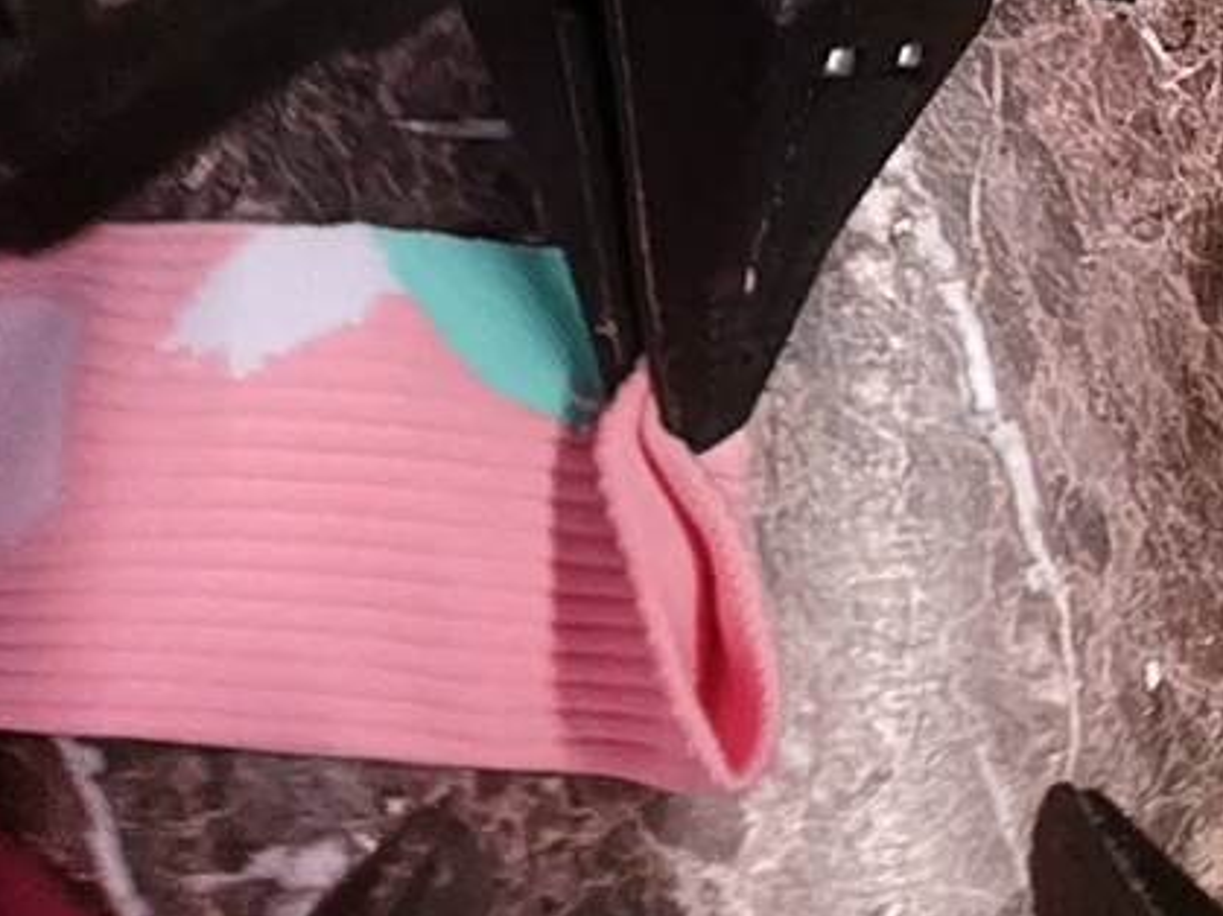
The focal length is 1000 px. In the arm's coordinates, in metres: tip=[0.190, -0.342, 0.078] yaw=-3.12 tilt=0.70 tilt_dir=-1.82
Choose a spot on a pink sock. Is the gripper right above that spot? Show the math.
Pink sock: pixel (173, 479)
Going straight down, the gripper lands at: (711, 796)
Offset right in the image: about -0.076 m
Offset up in the image: about 0.041 m
Image right, in the arm's axes = (cos(yaw), sin(yaw)) = (cos(-3.12), sin(-3.12)) = (-1.000, -0.022)
Image up, in the arm's axes = (-sin(yaw), cos(yaw)) = (0.022, -1.000)
Move = offset right * image right + offset up * image up = -0.076 * (-1.000, -0.022) + 0.041 * (0.022, -1.000) = (0.077, -0.039) m
Target = tip + move = (0.190, -0.342) + (0.077, -0.039) = (0.267, -0.381) m
Length of the move = sqrt(0.077^2 + (-0.039)^2) = 0.086 m
Lined up (within 0.02 m)? 0.086 >= 0.02, so no
